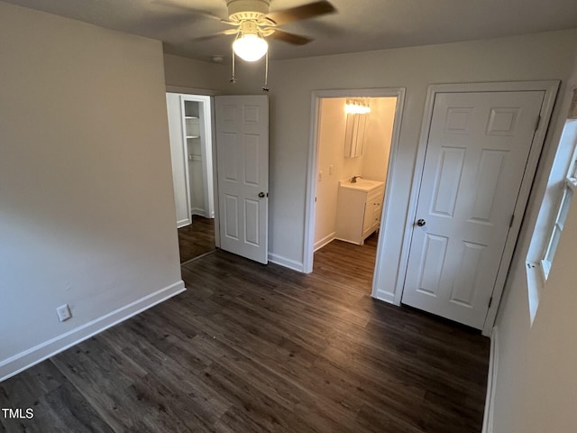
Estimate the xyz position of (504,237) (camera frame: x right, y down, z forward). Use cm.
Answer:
(169, 17, 234)

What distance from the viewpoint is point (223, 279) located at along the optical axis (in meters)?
3.38

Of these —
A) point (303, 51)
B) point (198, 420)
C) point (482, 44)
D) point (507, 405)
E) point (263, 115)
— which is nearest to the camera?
point (507, 405)

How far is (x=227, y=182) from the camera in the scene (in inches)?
147

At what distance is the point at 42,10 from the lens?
1.83 metres

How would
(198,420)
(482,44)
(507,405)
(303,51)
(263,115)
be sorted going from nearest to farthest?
1. (507,405)
2. (198,420)
3. (482,44)
4. (303,51)
5. (263,115)

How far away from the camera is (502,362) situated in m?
1.88

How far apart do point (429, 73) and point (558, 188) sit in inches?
48.5

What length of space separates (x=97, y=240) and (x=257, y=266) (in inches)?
70.8

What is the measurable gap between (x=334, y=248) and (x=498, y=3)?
10.6 feet

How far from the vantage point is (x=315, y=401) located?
1.94 meters

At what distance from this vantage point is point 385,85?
2.58m

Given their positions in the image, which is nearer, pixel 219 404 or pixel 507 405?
pixel 507 405

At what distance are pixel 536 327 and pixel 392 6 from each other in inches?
66.8

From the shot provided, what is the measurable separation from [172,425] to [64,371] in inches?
38.5

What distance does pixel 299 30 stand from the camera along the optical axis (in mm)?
2072

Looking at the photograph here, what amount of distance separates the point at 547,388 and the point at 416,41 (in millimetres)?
2288

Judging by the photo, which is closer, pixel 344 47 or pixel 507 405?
pixel 507 405

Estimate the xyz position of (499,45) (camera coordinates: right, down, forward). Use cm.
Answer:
(147, -119, 208)

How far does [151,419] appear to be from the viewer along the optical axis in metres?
1.80

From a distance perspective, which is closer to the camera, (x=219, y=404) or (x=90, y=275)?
(x=219, y=404)

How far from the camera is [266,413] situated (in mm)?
1854

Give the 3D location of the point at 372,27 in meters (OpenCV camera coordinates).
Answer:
(0.55, -1.24, 1.97)
